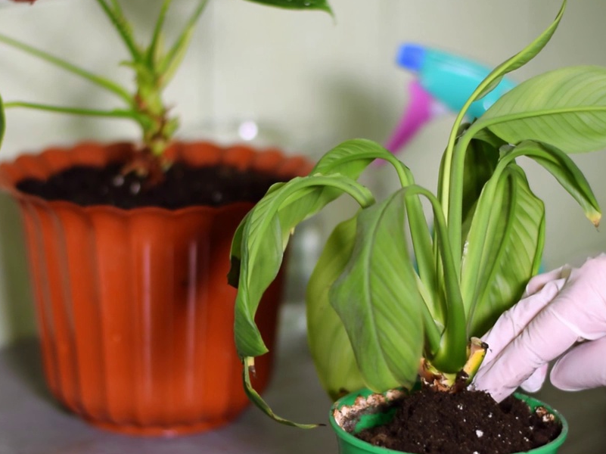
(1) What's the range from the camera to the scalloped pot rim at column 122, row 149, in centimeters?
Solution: About 91.7 cm from the camera.
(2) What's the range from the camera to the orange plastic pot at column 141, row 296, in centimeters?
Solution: About 82.7 cm from the camera.
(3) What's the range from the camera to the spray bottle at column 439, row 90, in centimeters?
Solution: About 86.7 cm from the camera.
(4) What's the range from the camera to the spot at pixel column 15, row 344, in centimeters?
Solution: About 102.0 cm from the camera.
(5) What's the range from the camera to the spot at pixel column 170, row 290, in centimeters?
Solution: About 83.0 cm from the camera.
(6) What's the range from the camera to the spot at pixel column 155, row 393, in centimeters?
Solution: About 84.3 cm from the camera.
